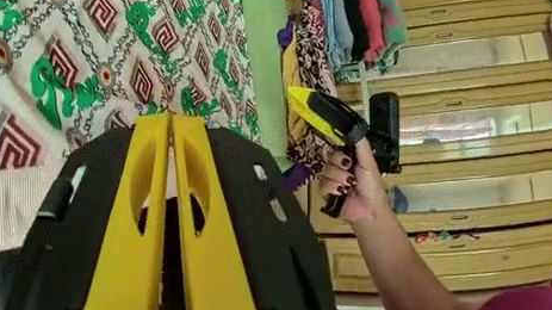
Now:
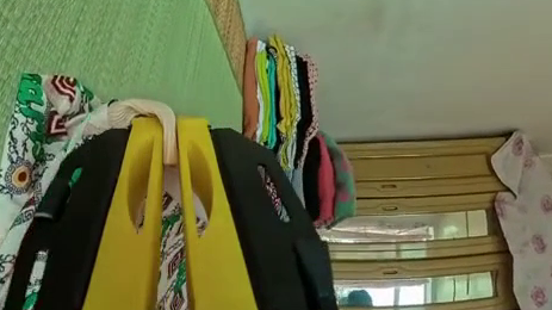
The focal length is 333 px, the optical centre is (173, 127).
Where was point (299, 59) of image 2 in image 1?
out of view
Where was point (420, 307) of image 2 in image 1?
[486, 140]
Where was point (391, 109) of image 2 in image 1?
out of view
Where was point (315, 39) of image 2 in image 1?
out of view
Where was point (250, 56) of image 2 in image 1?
out of view
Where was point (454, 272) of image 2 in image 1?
[517, 101]
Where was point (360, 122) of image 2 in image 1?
out of view
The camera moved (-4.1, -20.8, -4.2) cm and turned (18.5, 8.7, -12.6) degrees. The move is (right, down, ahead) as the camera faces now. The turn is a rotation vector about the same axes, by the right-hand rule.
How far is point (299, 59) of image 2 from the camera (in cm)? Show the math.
In image 1: out of view, so can't triangulate
Depth by eye ≈ 136.4 cm
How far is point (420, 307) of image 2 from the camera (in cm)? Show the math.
In image 1: (486, 140)
Lens distortion: too large to triangulate
Depth by eye ≈ 172.4 cm
